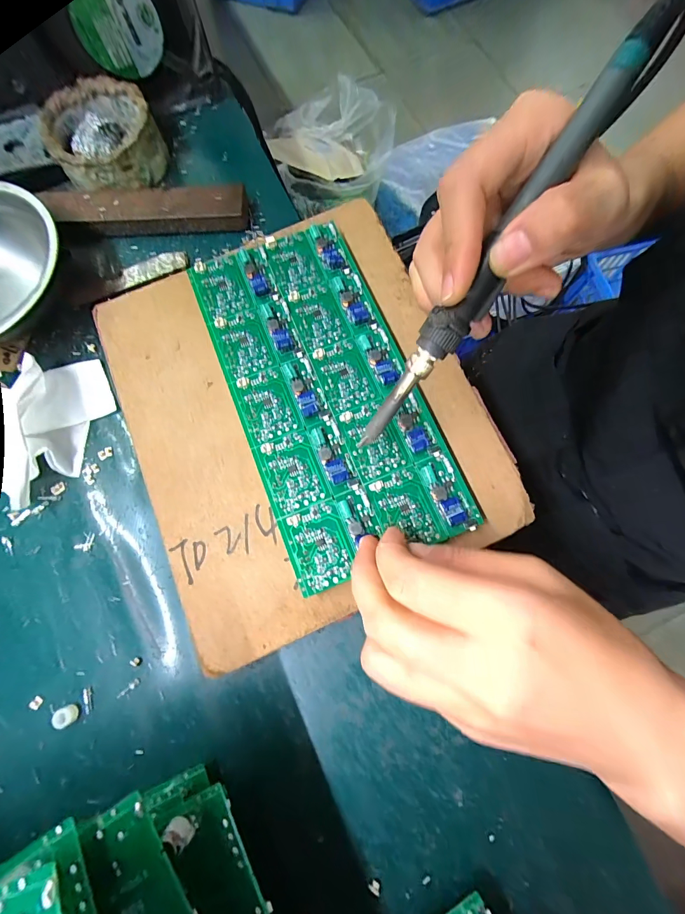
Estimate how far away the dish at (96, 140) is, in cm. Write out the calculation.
Endpoints: (40, 134), (162, 135)
Actual size ≈ 9.9 cm
Size in the image = sqrt((162 - 40)^2 + (135 - 134)^2) = 122 px
Focal length ≈ 360 px
Depth = focal length * actual size / size in the image = 360 * 9.9 / 122 = 29.2 cm
